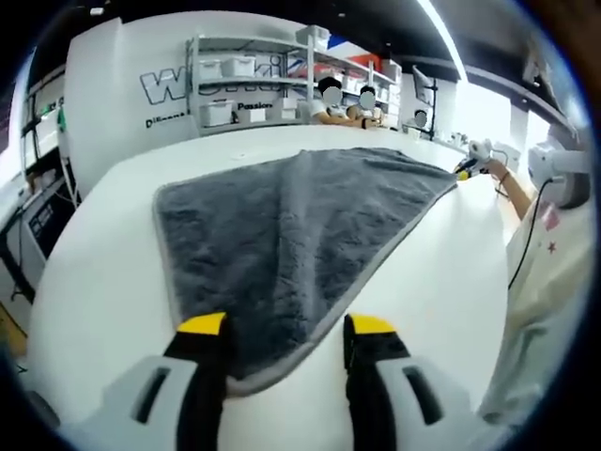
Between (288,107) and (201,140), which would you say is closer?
(201,140)

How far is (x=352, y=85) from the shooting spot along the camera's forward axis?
280.5 cm

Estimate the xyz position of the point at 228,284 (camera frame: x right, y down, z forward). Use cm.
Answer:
(-4.9, 4.4, 13.9)

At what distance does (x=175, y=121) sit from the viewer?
5.269 feet

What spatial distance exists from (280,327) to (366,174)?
0.32 meters

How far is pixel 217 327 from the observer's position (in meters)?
0.09

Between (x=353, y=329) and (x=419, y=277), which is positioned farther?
(x=419, y=277)

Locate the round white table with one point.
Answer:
(103, 282)

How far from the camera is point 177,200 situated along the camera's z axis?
0.804 feet

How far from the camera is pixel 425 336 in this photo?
106mm

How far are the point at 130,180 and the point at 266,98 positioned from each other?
2.92 meters

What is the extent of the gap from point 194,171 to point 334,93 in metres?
1.71

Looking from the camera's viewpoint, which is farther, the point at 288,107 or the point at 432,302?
the point at 288,107

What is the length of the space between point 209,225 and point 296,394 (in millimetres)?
176

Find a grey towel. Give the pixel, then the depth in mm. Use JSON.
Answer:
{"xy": [282, 235], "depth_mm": 185}

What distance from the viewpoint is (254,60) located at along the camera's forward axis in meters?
1.60

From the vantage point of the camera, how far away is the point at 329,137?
76.3 centimetres

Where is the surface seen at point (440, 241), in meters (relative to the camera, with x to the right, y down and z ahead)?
(0.187, 0.019, 0.200)

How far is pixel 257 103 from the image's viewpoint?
8.518ft
